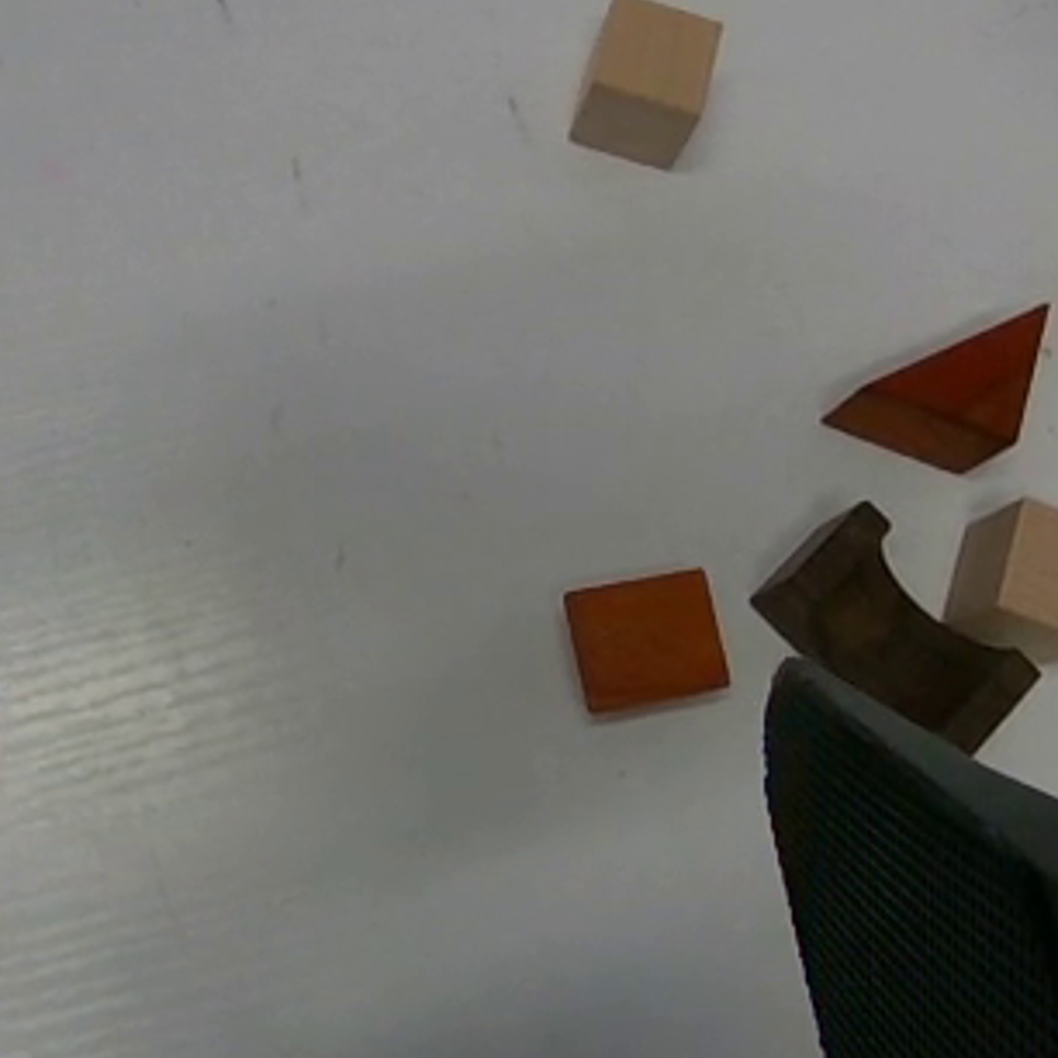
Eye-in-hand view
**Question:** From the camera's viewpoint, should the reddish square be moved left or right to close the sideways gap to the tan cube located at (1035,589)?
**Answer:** Right

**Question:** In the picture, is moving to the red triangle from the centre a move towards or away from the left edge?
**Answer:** Away from

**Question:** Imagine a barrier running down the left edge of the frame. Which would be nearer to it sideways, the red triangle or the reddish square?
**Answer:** The reddish square

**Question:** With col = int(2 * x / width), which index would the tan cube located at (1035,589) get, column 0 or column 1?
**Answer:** Column 1

